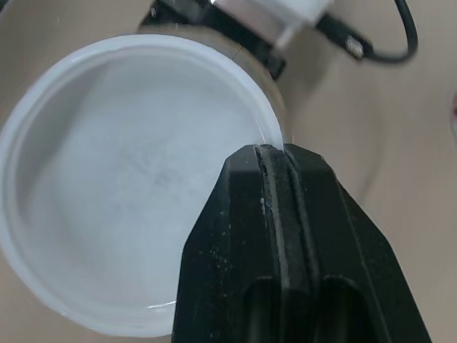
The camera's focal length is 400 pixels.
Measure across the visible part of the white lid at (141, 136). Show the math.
Physical span ≈ 7.1 cm
Edges: (43, 301), (198, 43)
Span in pixels = √((198 - 43)² + (301 - 43)²) = 301 px
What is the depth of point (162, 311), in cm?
10.0
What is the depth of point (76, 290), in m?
0.098
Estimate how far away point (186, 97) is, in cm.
10.7
